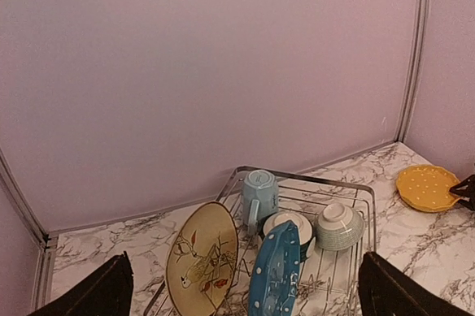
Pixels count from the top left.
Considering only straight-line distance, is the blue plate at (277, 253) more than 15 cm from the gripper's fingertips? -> Yep.
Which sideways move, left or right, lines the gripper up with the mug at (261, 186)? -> right
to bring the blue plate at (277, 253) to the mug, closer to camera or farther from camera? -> farther
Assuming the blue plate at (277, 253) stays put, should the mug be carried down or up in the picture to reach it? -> down
